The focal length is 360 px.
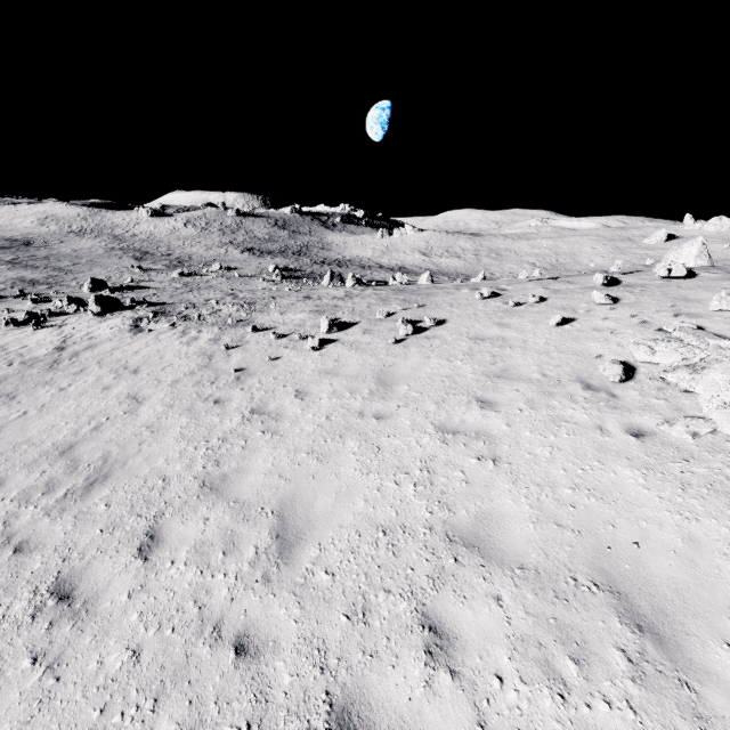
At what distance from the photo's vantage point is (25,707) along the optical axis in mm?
3633

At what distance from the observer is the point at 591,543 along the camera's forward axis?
4.27 meters

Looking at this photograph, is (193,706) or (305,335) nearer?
(193,706)

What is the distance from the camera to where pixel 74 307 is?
2272 centimetres

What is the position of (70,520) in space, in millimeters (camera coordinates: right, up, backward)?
(-4724, -2494, -5848)

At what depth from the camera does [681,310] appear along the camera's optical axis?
29.6ft

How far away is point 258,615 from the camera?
417cm

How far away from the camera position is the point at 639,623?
3518mm

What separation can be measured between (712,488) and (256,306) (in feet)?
60.5

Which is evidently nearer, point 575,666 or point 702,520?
point 575,666

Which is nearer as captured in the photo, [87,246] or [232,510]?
[232,510]

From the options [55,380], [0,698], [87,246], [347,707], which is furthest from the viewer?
[87,246]

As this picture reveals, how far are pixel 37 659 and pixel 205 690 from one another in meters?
2.09

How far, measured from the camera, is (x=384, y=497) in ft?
17.8

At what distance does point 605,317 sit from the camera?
951cm

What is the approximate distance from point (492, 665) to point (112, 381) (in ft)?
38.3

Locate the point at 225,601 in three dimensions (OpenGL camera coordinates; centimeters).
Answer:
(-167, -283, -436)

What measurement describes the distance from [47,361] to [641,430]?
1758cm

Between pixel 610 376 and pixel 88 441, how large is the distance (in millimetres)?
10708

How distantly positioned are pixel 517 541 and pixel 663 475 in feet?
7.41

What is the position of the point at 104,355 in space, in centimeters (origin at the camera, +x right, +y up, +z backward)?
(-951, 35, -1332)

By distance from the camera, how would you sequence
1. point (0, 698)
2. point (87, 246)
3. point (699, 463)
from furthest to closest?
point (87, 246) → point (699, 463) → point (0, 698)

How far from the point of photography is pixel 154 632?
4.14 meters
